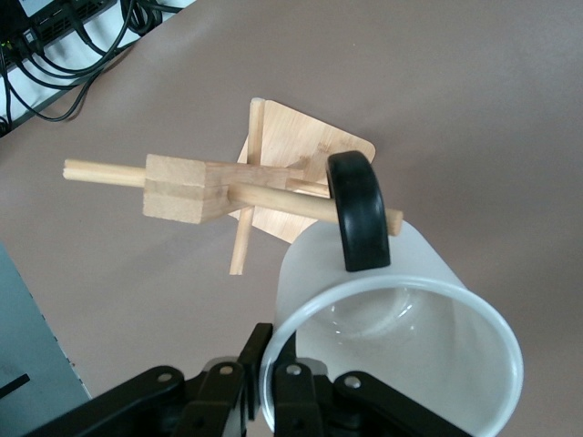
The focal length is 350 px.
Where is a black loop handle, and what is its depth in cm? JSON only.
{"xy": [352, 182], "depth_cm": 12.4}
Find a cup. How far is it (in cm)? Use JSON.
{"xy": [402, 322], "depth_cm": 20.0}
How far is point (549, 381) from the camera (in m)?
0.458
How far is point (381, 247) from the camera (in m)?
0.120
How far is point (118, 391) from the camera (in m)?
0.105
